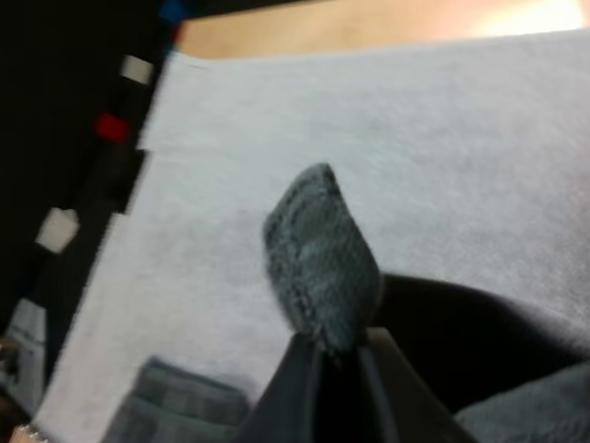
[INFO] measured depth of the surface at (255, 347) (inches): 18.3
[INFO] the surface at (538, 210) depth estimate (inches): 14.6
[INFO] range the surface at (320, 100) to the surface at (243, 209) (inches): 4.4
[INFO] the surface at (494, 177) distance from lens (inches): 15.5
